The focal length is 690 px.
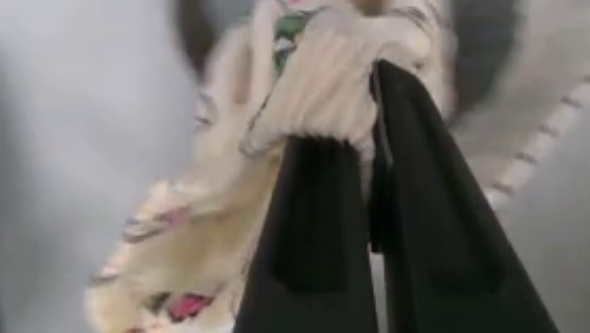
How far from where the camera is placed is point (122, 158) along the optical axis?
2.901ft

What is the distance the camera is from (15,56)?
836mm

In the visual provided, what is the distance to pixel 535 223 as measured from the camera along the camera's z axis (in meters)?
1.128

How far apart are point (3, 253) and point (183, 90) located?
0.299 meters

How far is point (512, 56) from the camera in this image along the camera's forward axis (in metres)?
0.718

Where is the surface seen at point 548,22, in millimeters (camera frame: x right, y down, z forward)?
(260, -149, 689)

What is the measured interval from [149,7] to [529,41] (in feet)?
1.590

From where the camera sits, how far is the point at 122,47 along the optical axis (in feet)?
2.894

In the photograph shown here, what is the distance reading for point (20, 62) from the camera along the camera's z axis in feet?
2.749

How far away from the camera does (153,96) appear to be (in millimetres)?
897

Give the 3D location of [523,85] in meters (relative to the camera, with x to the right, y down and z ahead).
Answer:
(0.225, -0.080, 0.668)

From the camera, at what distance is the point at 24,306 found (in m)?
0.851

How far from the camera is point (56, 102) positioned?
2.802ft

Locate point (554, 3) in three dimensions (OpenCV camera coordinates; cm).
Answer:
(26.5, -16.7, 68.3)
